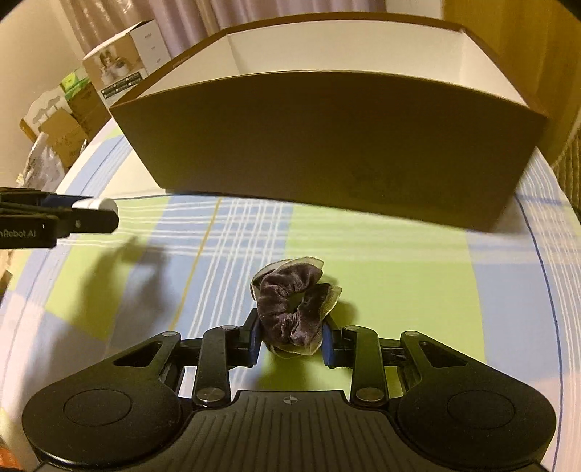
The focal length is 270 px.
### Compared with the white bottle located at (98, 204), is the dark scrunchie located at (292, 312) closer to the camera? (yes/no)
Yes.

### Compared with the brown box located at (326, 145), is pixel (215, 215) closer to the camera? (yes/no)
No.

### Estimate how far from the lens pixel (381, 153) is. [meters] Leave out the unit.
0.158

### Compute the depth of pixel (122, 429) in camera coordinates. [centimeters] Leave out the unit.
3.9

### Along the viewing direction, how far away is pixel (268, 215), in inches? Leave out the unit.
9.1

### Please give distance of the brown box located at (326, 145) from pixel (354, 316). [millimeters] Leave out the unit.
113

